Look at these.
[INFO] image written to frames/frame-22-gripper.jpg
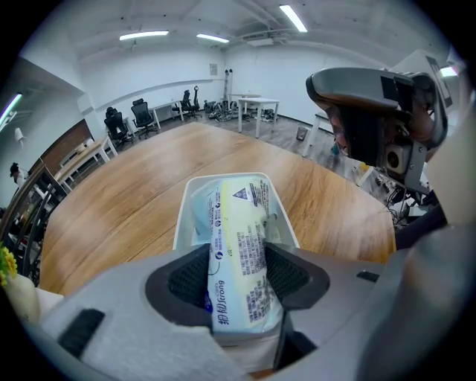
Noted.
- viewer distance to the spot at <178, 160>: 32.6 centimetres
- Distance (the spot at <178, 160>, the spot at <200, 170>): 10.6 centimetres
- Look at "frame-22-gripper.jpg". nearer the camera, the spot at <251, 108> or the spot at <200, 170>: the spot at <200, 170>
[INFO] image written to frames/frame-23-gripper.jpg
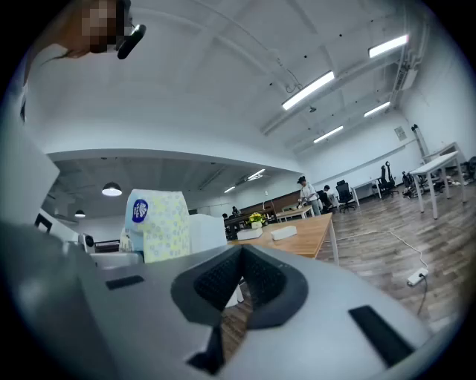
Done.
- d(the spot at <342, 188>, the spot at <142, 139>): 592.3 centimetres
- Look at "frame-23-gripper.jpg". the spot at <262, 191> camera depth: 652.8 centimetres
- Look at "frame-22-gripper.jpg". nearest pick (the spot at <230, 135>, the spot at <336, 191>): the spot at <336, 191>
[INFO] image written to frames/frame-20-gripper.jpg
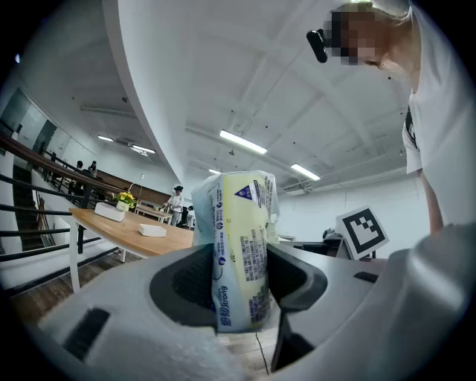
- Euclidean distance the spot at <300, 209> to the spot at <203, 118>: 584.6 centimetres
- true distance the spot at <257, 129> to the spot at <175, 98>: 235.0 centimetres
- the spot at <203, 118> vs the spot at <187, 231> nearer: the spot at <187, 231>
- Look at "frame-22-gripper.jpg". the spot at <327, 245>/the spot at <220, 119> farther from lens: the spot at <220, 119>
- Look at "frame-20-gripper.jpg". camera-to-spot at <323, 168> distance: 411.2 centimetres
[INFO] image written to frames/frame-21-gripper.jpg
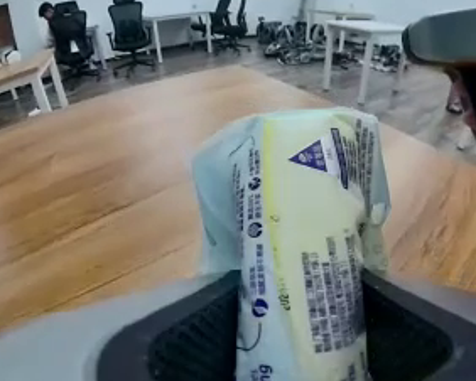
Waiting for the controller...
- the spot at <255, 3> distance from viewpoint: 483.1 centimetres
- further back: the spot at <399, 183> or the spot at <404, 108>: the spot at <404, 108>
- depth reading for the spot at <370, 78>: 307.2 centimetres
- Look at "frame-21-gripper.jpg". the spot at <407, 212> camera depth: 26.8 centimetres
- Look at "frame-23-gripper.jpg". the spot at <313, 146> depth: 488.5 centimetres
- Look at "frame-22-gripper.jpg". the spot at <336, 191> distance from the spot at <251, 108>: 564.6 centimetres
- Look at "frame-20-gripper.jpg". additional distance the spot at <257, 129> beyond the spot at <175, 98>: 128.1 centimetres
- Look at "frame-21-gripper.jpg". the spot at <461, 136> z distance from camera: 181.6 centimetres
